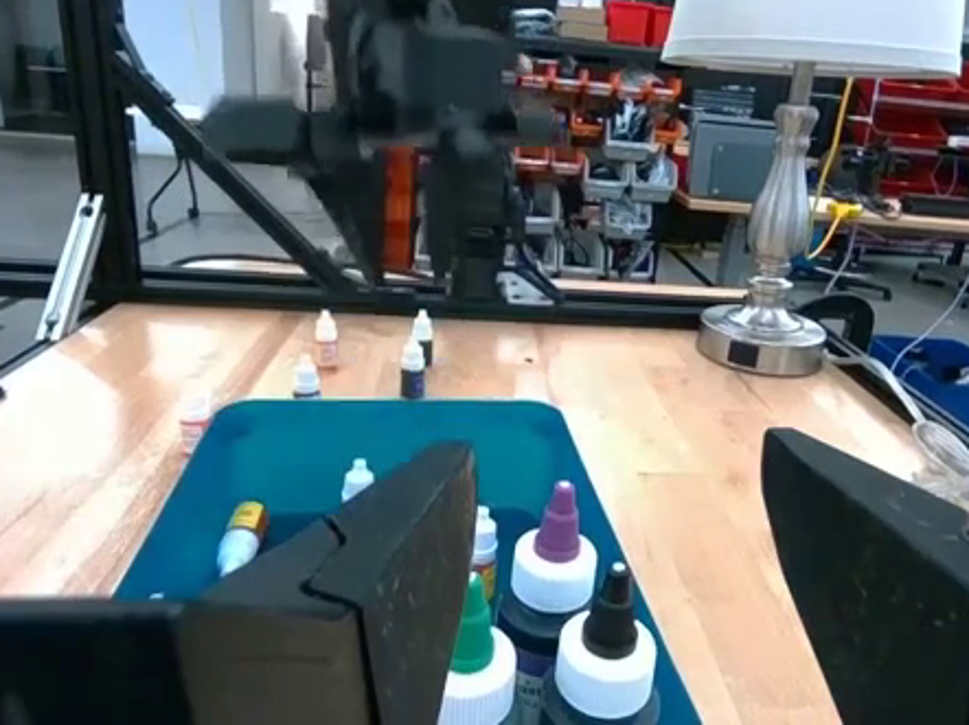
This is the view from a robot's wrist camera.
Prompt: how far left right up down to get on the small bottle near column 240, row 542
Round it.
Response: 0.16 meters left and 0.16 meters down.

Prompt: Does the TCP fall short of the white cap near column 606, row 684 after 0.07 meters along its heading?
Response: no

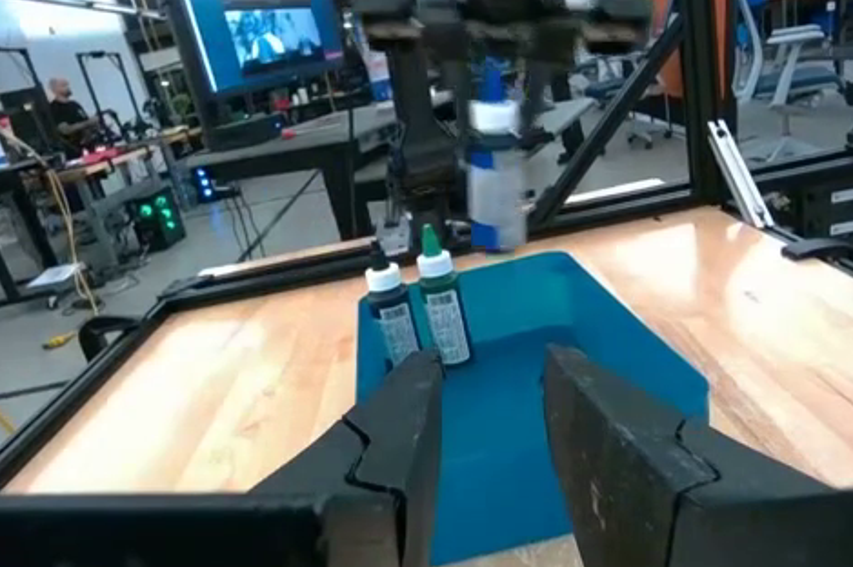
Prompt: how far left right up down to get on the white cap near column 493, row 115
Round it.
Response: 0.03 meters right and 0.01 meters up.

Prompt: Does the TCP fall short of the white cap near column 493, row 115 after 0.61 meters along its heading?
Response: no

